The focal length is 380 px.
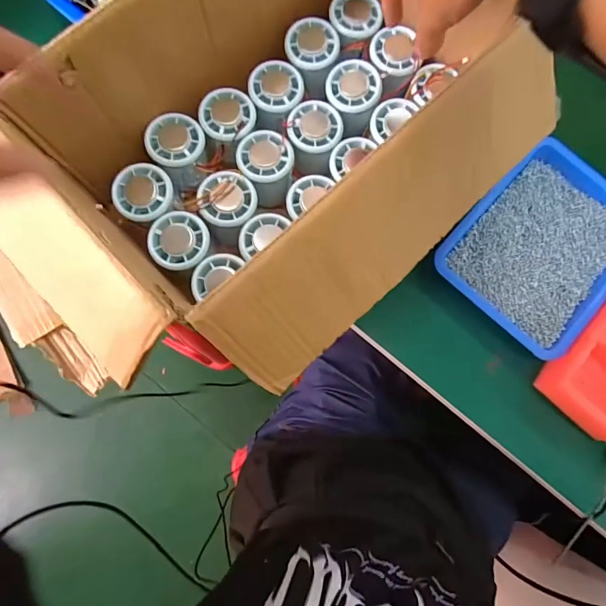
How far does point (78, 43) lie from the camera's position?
11.60 inches

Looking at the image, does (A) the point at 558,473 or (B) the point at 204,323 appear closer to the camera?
(B) the point at 204,323

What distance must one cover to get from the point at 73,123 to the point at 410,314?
379mm

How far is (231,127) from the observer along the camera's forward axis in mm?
397

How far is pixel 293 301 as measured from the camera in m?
0.281

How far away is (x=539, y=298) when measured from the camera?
1.383 ft

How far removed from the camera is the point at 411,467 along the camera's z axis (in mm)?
463

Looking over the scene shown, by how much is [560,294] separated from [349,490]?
32.6 cm

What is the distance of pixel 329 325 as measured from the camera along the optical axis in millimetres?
306

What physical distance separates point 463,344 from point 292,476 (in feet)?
0.807

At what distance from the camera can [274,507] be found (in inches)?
16.32

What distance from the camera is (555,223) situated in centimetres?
44.6

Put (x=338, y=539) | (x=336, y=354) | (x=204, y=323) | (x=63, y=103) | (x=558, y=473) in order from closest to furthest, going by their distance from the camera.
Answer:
1. (x=204, y=323)
2. (x=63, y=103)
3. (x=338, y=539)
4. (x=558, y=473)
5. (x=336, y=354)

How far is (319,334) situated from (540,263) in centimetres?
29.8

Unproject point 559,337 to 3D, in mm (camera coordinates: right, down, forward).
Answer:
(280, 39, 403)

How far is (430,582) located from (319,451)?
17.5 cm

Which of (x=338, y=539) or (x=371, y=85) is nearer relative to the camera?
(x=338, y=539)

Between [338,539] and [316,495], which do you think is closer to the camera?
[338,539]

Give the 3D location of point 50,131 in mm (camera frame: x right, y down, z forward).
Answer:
(-208, -141, 328)

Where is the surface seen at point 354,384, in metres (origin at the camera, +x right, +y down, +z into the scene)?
(0.072, 0.114, 0.519)

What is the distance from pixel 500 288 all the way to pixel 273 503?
34.8 cm

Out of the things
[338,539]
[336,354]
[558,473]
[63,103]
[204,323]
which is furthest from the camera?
[336,354]

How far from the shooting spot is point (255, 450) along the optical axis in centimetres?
50.1
